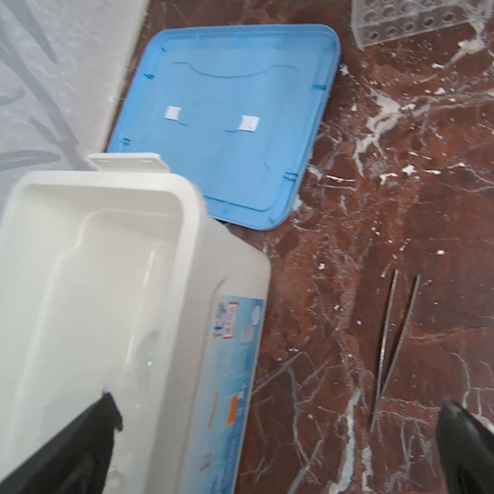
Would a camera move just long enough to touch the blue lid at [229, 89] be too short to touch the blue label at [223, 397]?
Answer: no
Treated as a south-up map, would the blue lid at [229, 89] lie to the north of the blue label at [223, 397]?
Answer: no
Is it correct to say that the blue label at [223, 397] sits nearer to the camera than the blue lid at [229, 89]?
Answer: yes
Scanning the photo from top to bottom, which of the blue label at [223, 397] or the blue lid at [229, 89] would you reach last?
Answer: the blue label
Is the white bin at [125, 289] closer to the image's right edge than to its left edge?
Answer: no
